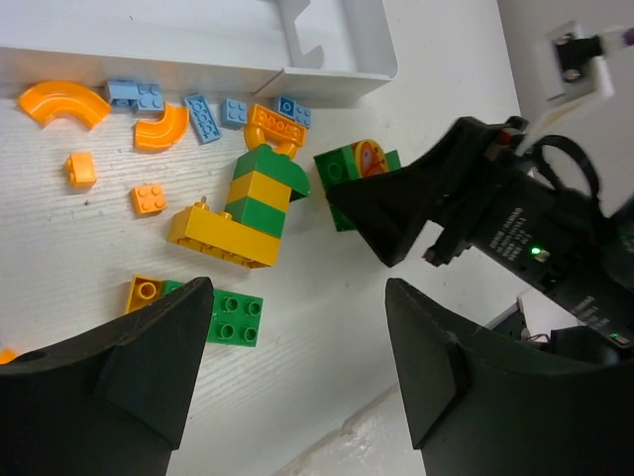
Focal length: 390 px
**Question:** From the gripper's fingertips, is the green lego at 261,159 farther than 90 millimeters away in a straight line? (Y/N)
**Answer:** Y

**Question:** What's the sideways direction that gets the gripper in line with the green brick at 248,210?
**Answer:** left

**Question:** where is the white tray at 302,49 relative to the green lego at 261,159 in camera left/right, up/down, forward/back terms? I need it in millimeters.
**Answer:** right: 26, up: 100, forward: 51

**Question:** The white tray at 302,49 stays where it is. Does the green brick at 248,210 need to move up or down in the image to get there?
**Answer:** up

